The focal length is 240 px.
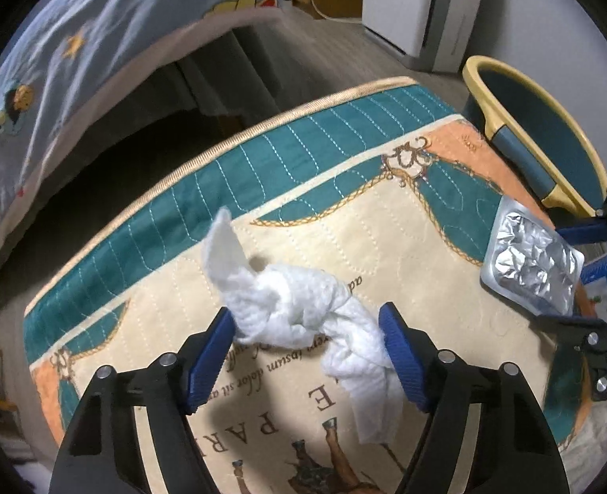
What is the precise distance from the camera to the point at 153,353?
117 mm

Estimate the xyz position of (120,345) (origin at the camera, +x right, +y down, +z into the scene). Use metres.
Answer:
(-0.122, 0.065, 0.118)

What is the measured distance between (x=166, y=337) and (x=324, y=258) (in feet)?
0.339

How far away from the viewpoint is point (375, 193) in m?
0.142

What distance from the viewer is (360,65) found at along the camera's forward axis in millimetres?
588

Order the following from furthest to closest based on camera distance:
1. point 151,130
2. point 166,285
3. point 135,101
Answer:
point 151,130
point 135,101
point 166,285

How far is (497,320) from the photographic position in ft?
0.356

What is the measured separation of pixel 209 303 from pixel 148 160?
0.547 meters

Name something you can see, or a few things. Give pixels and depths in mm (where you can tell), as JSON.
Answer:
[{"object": "crumpled white tissue", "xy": [300, 310], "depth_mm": 103}, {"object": "white appliance", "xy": [419, 21]}, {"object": "patterned rug", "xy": [347, 152], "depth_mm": 153}, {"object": "blue cartoon cover", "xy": [71, 77]}, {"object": "bin", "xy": [506, 104]}, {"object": "pack", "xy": [534, 258]}]

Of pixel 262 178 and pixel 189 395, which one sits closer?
pixel 189 395

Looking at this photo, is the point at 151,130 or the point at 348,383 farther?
the point at 151,130

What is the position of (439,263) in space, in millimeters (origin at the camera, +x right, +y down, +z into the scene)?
(78, 10, 125)

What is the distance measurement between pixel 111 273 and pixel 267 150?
13.9 cm

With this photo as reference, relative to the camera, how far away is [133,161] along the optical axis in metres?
0.494

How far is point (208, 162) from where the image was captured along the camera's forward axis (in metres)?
0.155

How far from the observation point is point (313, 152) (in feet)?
0.508

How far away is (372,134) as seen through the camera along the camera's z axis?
158 millimetres

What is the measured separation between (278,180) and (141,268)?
10.7cm
